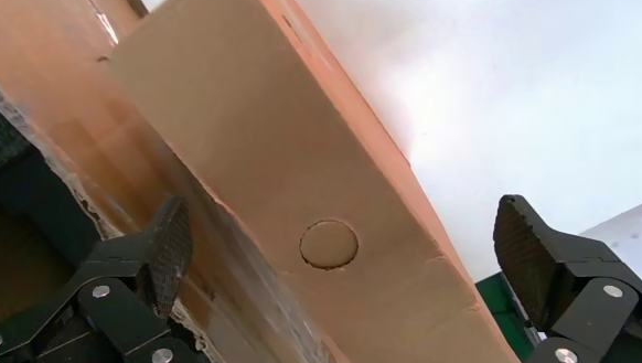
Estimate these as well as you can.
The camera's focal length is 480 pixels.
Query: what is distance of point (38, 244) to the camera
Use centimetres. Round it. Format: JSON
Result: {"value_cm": 47}
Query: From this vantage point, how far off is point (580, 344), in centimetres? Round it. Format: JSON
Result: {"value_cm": 9}
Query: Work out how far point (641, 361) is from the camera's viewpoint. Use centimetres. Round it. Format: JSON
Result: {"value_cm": 10}
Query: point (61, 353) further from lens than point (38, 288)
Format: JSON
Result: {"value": false}
